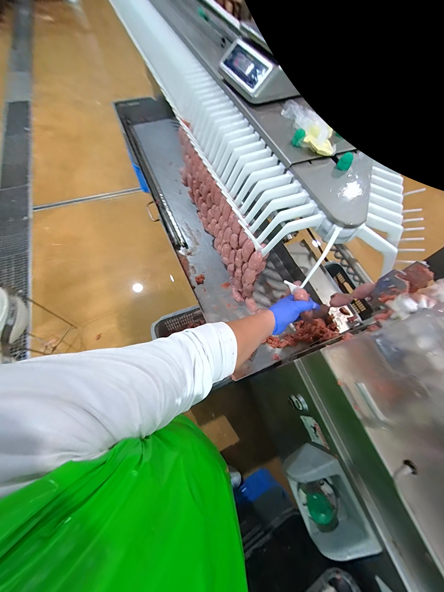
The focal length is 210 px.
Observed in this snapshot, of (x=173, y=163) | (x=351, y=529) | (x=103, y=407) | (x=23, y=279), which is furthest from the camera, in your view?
(x=23, y=279)

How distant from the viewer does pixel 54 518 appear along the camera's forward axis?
11.3cm

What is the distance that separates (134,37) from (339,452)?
1.959 meters

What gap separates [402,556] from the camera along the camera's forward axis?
37.4 centimetres

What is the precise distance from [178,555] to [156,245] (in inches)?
68.55

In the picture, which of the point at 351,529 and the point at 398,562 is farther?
the point at 351,529

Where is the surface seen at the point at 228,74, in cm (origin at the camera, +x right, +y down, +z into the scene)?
(2.1, -72.6, 68.5)

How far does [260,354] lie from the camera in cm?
75.0

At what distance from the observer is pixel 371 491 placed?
1.433ft

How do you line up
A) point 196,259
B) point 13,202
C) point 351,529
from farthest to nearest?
point 13,202, point 196,259, point 351,529

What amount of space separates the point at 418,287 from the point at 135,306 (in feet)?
4.968

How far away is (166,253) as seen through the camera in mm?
1674

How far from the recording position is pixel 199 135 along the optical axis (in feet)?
2.454

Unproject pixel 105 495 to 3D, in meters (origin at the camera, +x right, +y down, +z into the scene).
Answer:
(-0.076, 0.130, 0.136)

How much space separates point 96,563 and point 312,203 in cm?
62.2

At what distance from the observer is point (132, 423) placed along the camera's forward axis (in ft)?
0.648

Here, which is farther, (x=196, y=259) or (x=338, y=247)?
(x=196, y=259)

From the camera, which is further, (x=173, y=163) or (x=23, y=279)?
(x=23, y=279)

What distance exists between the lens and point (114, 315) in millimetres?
1504

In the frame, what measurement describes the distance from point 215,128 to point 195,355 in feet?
2.331

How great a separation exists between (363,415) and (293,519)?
1.941 feet

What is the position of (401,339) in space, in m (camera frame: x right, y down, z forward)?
(0.311, 0.075, 0.362)

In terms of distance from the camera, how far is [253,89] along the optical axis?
0.628 meters
